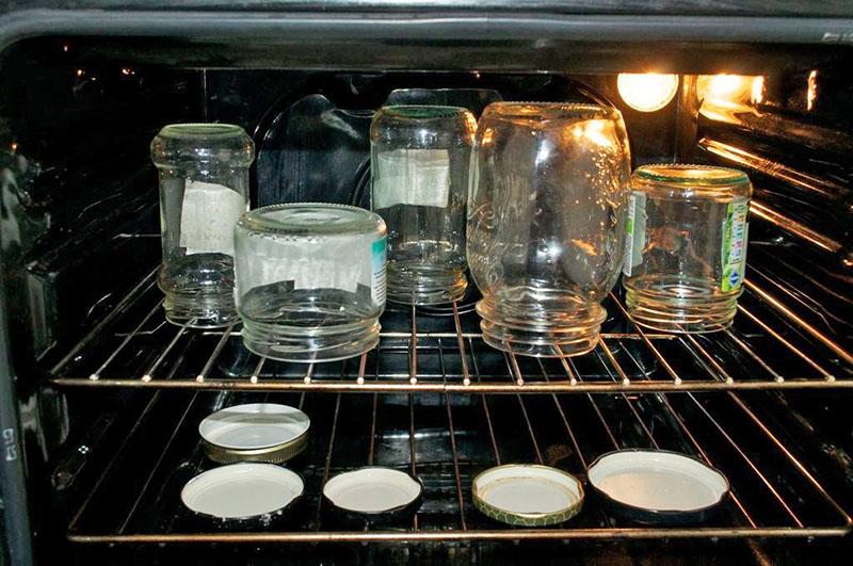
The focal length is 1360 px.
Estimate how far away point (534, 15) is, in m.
0.63
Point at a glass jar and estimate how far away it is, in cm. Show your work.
Location: (547, 224)
Opposite edges: (538, 356), (556, 104)
Size in the image = sqrt((556 - 538)^2 + (356 - 104)^2) = 253 px
Actual size: about 15.1 cm
Distance = focal length * actual size / size in the image = 1360 * 15.1 / 253 = 81.2 cm
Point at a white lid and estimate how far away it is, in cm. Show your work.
Location: (658, 480)
Opposite edges: (589, 471), (727, 489)
Size in the image = sqrt((727 - 589)^2 + (489 - 471)^2) = 139 px
Actual size: about 8.4 cm
Distance = focal length * actual size / size in the image = 1360 * 8.4 / 139 = 82.2 cm
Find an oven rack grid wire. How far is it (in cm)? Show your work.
Location: (452, 424)
Opposite edges: (55, 379), (849, 379)
Size in the image = 849 - 55 = 794 px
Actual size: about 50.0 cm
Distance = focal length * actual size / size in the image = 1360 * 50.0 / 794 = 85.6 cm
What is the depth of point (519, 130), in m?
0.80
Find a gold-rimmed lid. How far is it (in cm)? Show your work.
Location: (528, 495)
Opposite edges: (471, 490), (582, 498)
Size in the image = sqrt((582 - 471)^2 + (498 - 490)^2) = 111 px
Actual size: about 6.6 cm
Distance = focal length * actual size / size in the image = 1360 * 6.6 / 111 = 80.9 cm
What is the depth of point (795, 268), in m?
0.79
